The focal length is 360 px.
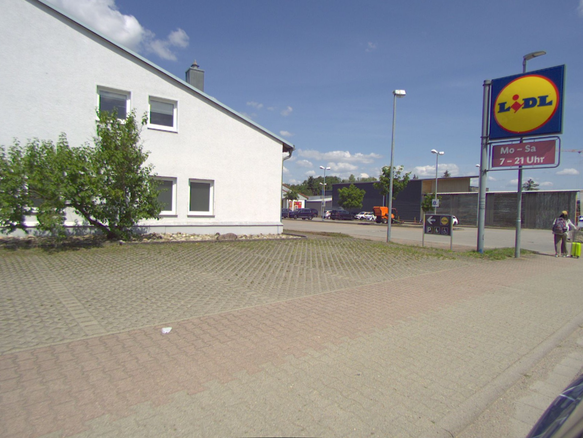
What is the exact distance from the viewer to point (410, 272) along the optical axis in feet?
26.6

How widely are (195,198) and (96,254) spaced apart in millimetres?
5818

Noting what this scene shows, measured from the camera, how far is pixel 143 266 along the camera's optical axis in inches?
287

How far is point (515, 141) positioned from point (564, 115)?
1392 mm

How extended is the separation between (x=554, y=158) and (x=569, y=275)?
12.7ft

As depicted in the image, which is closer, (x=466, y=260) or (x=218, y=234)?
(x=466, y=260)

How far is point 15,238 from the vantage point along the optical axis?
9.85m

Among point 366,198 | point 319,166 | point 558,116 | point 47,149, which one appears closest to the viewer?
point 47,149

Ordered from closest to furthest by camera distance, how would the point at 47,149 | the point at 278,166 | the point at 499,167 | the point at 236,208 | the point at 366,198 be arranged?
1. the point at 47,149
2. the point at 499,167
3. the point at 236,208
4. the point at 278,166
5. the point at 366,198

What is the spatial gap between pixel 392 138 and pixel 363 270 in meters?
7.93

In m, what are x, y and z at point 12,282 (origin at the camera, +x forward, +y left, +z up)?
(5.58, 4.40, -0.96)

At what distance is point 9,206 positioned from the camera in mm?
8505

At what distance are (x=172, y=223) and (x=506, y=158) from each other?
11.6 meters

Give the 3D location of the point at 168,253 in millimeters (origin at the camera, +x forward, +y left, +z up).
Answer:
(8898, 3066, -823)

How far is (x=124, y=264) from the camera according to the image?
24.3 feet

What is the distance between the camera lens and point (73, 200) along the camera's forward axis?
28.5 ft

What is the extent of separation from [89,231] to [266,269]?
7212mm

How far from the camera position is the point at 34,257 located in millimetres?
7652

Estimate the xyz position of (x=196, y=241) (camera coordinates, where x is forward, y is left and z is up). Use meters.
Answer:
(11.21, 2.96, -0.67)

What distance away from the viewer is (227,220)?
14532 mm

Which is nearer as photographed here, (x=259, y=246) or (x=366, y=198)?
(x=259, y=246)

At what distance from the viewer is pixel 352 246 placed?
39.0 ft

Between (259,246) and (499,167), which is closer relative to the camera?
(259,246)
